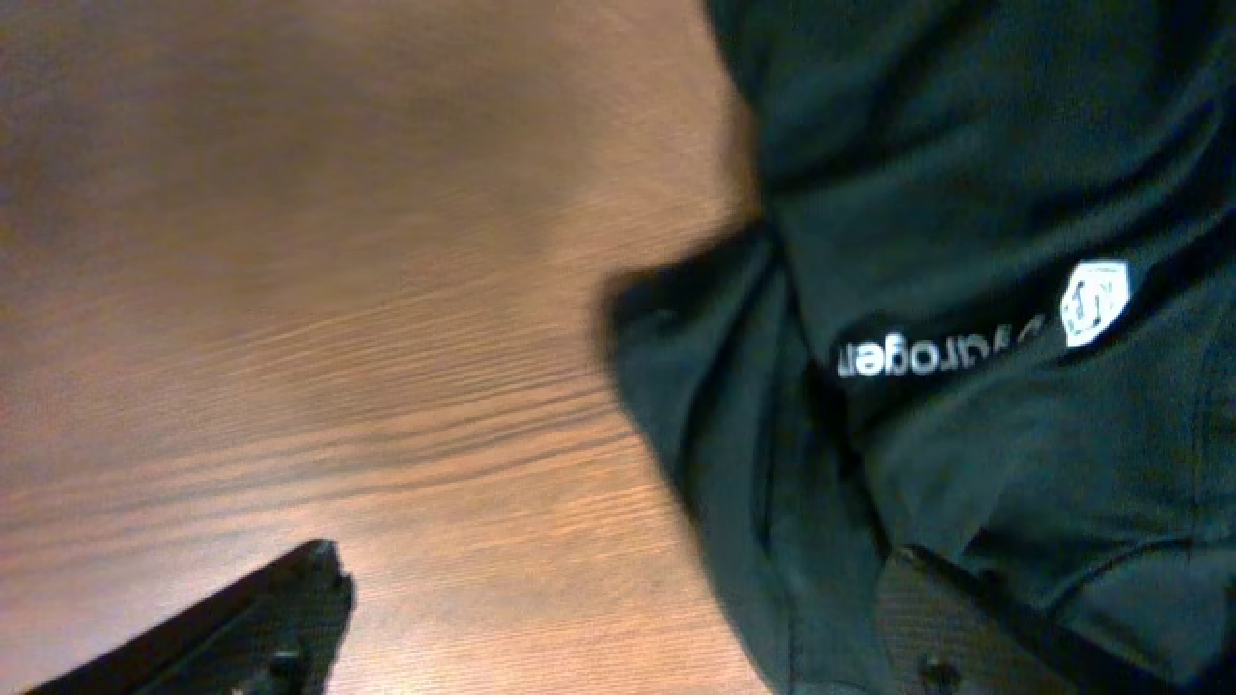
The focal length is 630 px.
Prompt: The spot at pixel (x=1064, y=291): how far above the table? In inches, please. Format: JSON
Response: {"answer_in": 0.6}

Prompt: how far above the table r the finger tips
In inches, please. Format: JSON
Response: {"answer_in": 5.0}

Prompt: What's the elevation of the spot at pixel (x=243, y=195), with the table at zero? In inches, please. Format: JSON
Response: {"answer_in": 0.0}

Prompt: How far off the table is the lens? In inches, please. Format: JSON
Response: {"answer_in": 8.4}

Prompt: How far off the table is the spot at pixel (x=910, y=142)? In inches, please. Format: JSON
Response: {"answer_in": 0.6}

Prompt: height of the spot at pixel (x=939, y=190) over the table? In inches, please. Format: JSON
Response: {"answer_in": 0.7}

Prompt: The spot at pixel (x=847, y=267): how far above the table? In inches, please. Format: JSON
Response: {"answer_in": 0.7}

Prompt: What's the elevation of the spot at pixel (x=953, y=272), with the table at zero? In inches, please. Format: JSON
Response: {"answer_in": 0.7}

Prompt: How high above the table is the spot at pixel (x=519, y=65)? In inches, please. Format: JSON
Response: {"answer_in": 0.0}

